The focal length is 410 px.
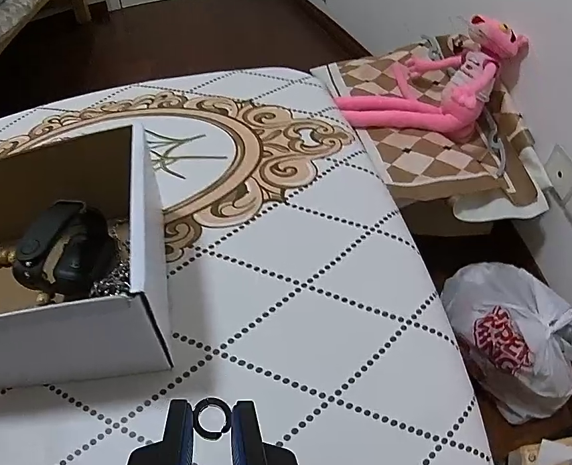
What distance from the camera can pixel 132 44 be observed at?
1600mm

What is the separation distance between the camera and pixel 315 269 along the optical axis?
243 mm

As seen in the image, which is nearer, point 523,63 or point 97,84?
point 523,63

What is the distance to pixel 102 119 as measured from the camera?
352 mm

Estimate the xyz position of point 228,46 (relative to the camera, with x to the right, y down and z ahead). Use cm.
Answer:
(-19.6, -75.4, 153.6)

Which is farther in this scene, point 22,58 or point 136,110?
point 22,58

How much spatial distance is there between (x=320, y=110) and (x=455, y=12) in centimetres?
74.7

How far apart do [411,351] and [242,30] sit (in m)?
1.766

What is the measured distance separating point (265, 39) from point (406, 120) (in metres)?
1.062

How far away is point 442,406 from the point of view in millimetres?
190

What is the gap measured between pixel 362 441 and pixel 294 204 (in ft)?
0.518

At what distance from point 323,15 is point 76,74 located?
105.6cm

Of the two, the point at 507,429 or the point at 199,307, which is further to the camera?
the point at 507,429

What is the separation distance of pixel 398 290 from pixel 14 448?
9.12 inches

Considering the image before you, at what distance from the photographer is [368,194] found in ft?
0.947

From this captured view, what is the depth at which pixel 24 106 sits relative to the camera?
4.181 feet

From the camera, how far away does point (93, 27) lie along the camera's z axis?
1.824 metres

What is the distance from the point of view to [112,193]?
0.807 ft

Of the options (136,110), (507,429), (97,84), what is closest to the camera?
(136,110)

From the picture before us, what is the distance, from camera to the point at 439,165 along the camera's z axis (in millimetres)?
689

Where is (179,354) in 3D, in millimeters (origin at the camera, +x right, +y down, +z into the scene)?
(-54, 63, 202)

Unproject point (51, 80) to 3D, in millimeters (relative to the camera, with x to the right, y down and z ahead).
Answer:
(-905, -668, 1412)

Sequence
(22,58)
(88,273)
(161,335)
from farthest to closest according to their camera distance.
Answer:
(22,58), (88,273), (161,335)
